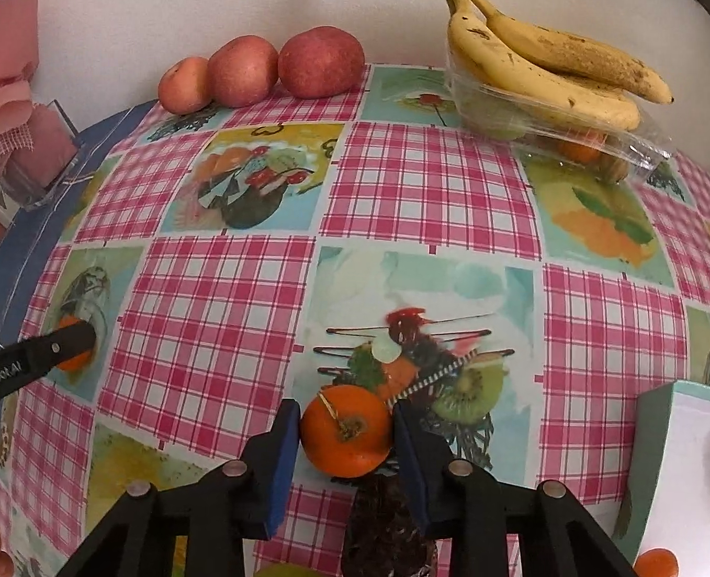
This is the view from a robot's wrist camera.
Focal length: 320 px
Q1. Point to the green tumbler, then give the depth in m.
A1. I don't see any green tumbler in this image.

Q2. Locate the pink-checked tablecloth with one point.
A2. <439, 186>

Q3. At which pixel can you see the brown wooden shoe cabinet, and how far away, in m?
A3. I can't tell, because I don't see any brown wooden shoe cabinet.

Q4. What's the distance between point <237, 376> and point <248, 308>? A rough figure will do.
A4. Close to 0.04 meters.

